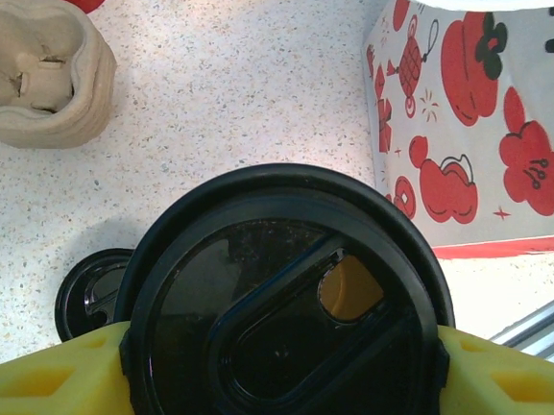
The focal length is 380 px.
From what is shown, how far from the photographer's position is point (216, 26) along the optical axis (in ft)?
1.241

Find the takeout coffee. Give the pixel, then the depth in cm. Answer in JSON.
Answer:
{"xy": [286, 306], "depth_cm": 8.7}

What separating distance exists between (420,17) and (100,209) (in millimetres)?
304

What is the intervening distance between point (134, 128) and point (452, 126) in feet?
0.910

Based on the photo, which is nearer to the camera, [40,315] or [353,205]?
[353,205]

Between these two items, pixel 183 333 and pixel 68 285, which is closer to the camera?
pixel 183 333

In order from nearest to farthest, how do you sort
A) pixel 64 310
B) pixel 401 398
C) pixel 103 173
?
pixel 401 398 < pixel 64 310 < pixel 103 173

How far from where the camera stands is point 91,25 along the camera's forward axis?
0.928 feet

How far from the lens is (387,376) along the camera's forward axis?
8.3cm

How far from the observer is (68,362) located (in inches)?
2.78

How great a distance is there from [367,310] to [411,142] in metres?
0.215

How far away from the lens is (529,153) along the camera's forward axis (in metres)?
0.171

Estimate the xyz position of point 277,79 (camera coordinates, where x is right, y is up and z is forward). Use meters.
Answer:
(0.000, 0.128, 0.374)

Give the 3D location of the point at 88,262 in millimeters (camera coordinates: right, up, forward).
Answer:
(-143, -42, 281)

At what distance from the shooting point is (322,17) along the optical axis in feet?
1.272

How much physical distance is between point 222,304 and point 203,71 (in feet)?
1.086

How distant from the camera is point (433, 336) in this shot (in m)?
0.083

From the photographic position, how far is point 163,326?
0.273 feet
